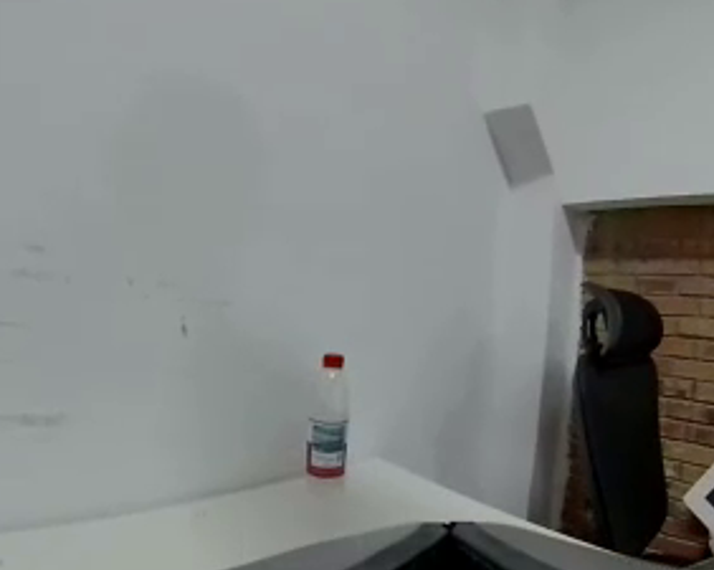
- Which is nearer in depth, point x=646, y=297 or point x=345, y=505?
A) point x=345, y=505
B) point x=646, y=297
- A)
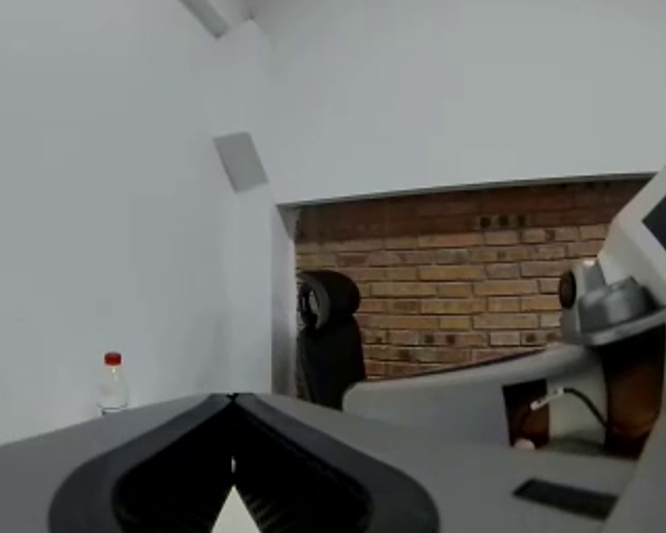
- Which is nearer in depth, point x=383, y=65 or point x=32, y=134?
A) point x=32, y=134
B) point x=383, y=65
- A)
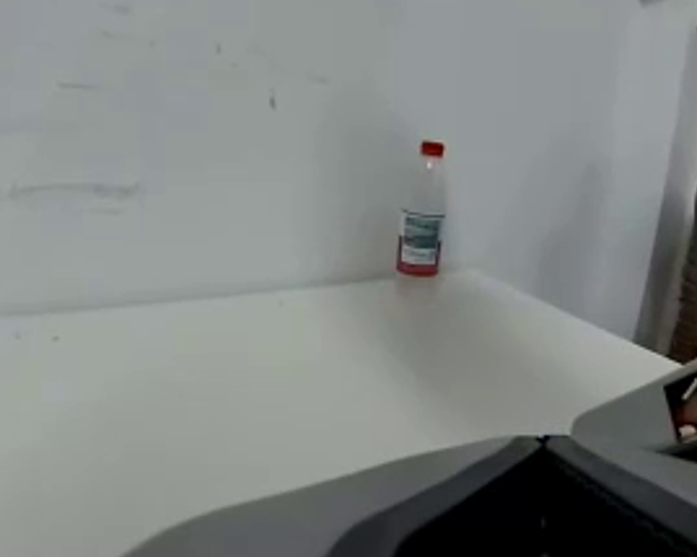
- Which is nearer in depth, point x=540, y=198 or point x=195, y=86?
A) point x=540, y=198
B) point x=195, y=86
- B)
